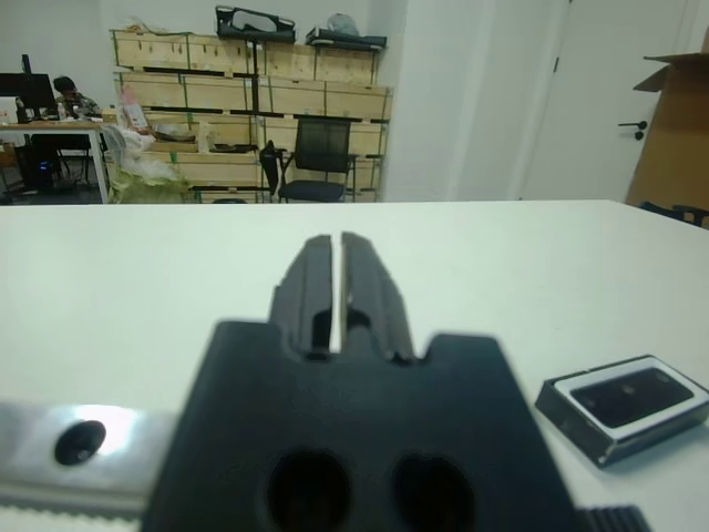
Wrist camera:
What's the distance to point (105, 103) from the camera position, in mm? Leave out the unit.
3297
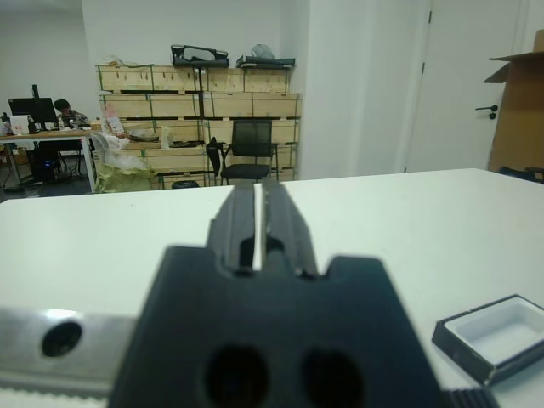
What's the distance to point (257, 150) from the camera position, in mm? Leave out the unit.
2508
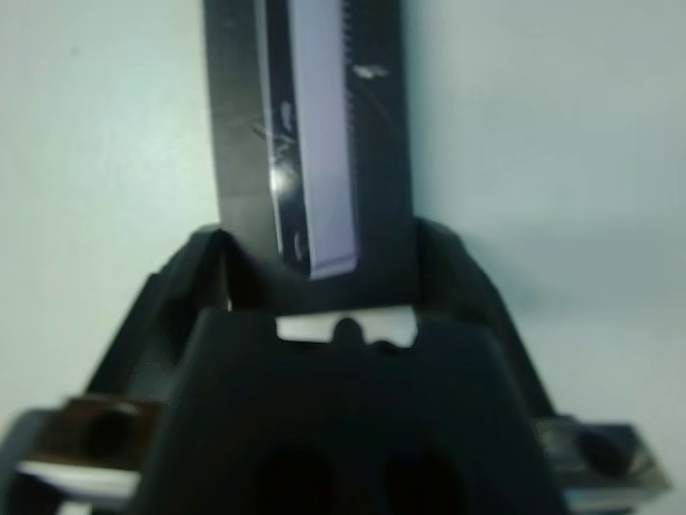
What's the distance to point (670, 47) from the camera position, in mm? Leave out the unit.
101
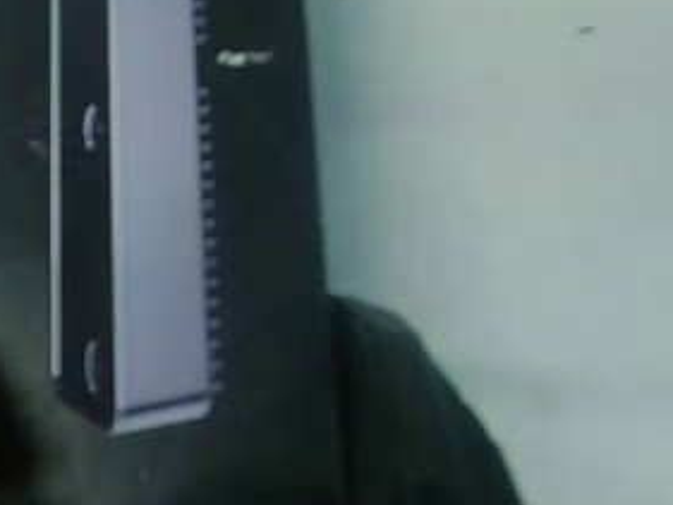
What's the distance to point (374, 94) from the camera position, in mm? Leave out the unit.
165
